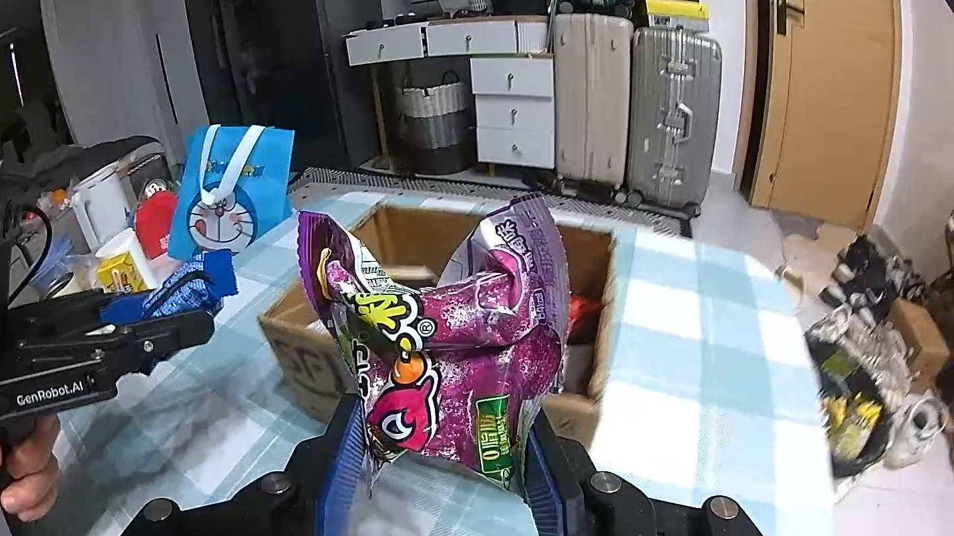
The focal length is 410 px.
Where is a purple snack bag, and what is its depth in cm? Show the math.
Location: (454, 366)
Edges: (343, 354), (565, 338)
Size in pixels = √((565 - 343)² + (354 - 338)²) = 223 px
Real size ≈ 6.5 cm
Distance from the camera = focal length · real size / size in pixels = 410 · 6.5 / 223 = 12.0 cm
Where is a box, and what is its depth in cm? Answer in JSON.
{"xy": [403, 236], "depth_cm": 40.6}
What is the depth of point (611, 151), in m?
1.748
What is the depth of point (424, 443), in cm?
11.7
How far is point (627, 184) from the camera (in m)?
1.833
